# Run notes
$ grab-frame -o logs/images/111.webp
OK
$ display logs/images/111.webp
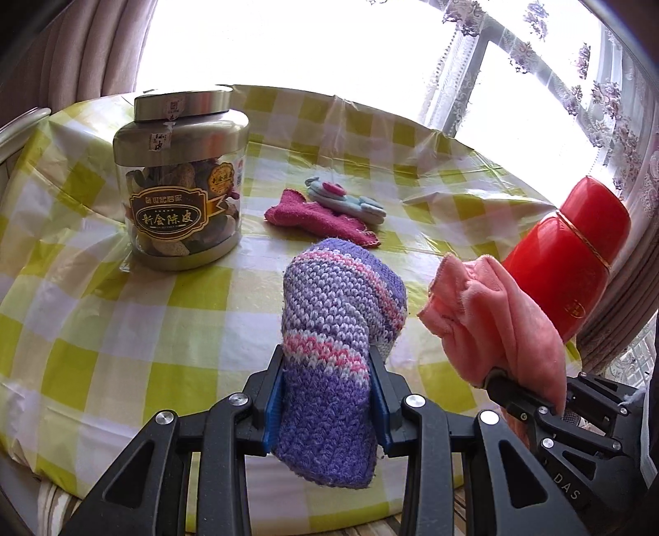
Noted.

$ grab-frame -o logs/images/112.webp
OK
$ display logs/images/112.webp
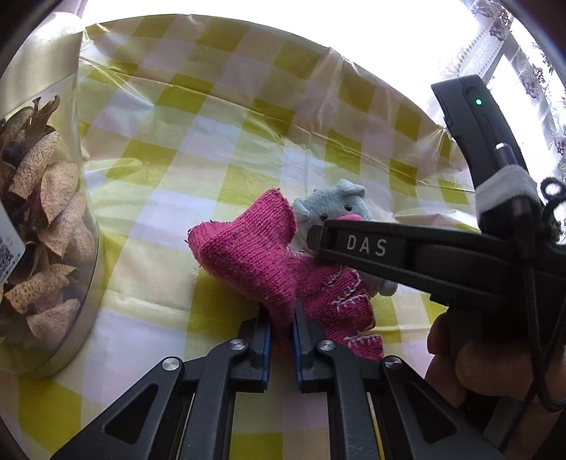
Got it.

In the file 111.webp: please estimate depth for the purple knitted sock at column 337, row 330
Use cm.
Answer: Around 10.0 centimetres.
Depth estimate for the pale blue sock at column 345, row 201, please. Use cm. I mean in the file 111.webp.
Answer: Around 34.7 centimetres.
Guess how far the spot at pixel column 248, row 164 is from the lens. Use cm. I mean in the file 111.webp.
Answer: Close to 40.1 centimetres.
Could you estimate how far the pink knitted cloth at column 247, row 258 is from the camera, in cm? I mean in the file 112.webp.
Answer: The pink knitted cloth at column 247, row 258 sits about 9.1 centimetres away.
